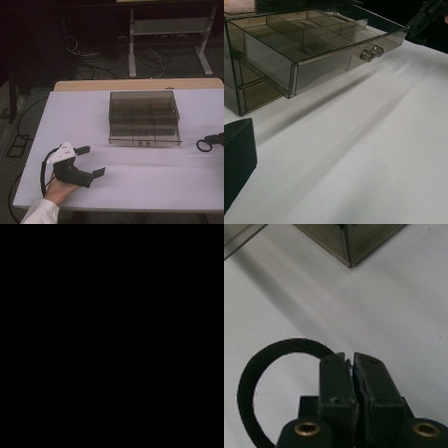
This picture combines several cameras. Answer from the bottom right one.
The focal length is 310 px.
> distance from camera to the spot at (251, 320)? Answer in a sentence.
Along the camera's viewing axis, the spot at (251, 320) is 207 mm out.
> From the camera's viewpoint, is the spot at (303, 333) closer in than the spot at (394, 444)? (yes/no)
no
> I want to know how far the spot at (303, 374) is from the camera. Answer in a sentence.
The image puts the spot at (303, 374) at a depth of 183 mm.
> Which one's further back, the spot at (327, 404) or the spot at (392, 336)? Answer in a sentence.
Of the pair the spot at (327, 404) and the spot at (392, 336), the one farther out is the spot at (392, 336).
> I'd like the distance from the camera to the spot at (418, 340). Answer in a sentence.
Seen from the camera, the spot at (418, 340) lies at a depth of 182 mm.
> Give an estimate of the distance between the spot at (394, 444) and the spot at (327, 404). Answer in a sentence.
As the crow flies, the spot at (394, 444) to the spot at (327, 404) is 18 mm.
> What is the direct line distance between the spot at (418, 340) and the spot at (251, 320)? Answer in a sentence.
A straight line from the spot at (418, 340) to the spot at (251, 320) would be 108 mm long.
